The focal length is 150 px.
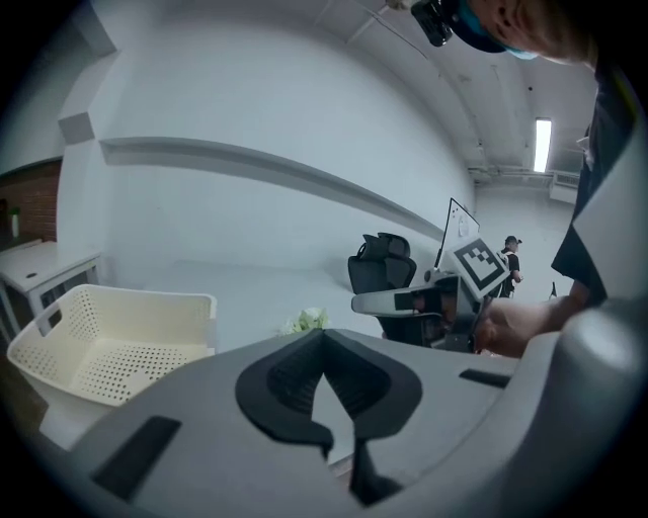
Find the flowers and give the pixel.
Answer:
(304, 322)

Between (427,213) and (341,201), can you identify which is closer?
(341,201)

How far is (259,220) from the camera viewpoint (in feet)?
3.326

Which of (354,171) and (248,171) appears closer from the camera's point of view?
(248,171)

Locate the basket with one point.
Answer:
[111,344]

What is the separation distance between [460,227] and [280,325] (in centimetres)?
216.3

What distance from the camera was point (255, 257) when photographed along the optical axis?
1.064 metres

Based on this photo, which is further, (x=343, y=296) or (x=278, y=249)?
(x=278, y=249)

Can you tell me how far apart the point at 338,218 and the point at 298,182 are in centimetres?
45.3

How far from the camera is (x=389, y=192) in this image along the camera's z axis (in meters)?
1.346

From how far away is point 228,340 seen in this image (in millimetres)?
325

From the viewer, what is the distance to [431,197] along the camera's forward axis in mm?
1727

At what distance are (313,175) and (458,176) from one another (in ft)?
9.261

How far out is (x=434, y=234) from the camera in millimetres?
2191

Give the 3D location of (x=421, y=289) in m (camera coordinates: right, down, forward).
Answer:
(0.107, 0.036, 0.149)

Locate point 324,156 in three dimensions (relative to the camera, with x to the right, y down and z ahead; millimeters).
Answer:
(2, -723, 981)

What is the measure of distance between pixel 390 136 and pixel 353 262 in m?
1.347

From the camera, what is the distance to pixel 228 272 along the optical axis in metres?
0.732

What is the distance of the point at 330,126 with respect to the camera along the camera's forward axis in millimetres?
938
